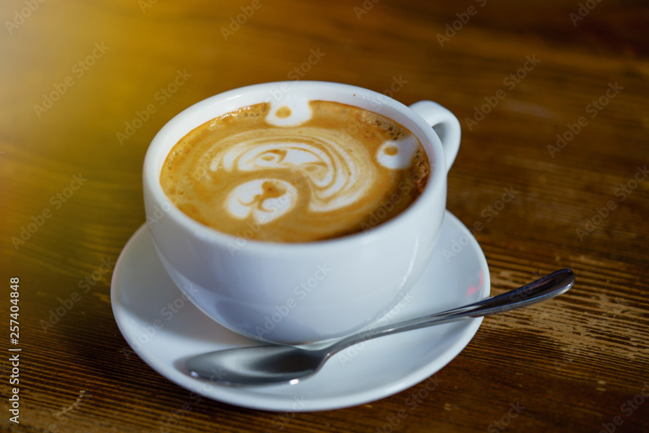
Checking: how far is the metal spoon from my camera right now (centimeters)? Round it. 33 centimetres
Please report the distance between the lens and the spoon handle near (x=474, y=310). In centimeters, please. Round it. 34 centimetres
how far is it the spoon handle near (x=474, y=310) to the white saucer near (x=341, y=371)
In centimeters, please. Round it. 5 centimetres
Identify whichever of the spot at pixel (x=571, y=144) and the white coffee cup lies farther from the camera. the spot at pixel (x=571, y=144)
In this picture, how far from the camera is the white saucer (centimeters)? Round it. 33 centimetres
